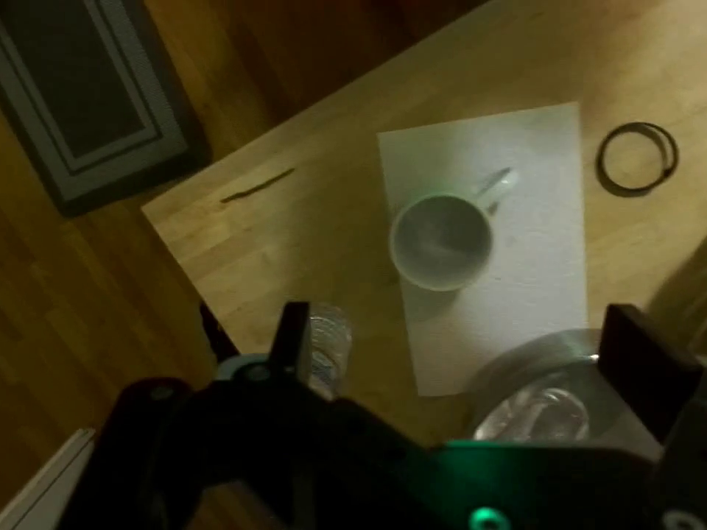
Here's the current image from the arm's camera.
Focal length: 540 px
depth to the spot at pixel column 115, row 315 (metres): 1.6
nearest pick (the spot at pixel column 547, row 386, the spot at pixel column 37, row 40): spot at pixel column 547, row 386
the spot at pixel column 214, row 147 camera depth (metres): 1.4
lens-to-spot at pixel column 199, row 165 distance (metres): 1.4
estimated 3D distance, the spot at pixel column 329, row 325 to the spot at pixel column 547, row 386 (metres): 0.2
